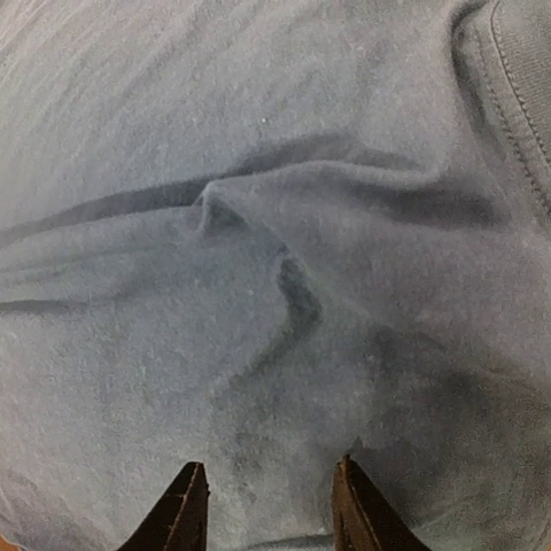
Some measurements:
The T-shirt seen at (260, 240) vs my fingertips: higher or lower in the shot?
The T-shirt seen at (260, 240) is higher in the shot.
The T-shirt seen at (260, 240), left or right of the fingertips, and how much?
I need to move sideways to line up with the T-shirt, and the move is 0.003 m left.
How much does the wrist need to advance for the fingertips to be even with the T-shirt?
Ignoring sideways offset, the T-shirt is ahead of the fingertips along the tool axis by 0.045 m.
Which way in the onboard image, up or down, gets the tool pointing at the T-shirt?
For the fingers to point right at the T-shirt, the wrist-cam view says move up.
